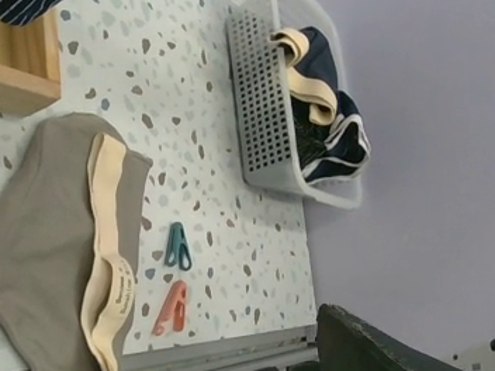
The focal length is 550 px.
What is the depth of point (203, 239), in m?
0.716
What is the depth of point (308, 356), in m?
0.907
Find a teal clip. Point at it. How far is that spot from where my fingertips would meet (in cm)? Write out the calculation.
Where the fingertips would meet: at (155, 318), depth ≈ 14.8 cm
Teal clip: at (179, 250), depth ≈ 65.9 cm
Forward = object depth - fingertip depth = 65.9 - 14.8 = 51.1 cm
Right of the fingertips ≈ 0.0 cm
Down from the fingertips ≈ 0.3 cm
Total distance = √(forward² + right² + down²) = √(51.1² + 0.0² + 0.3²) = 51.1 cm
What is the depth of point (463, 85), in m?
0.865
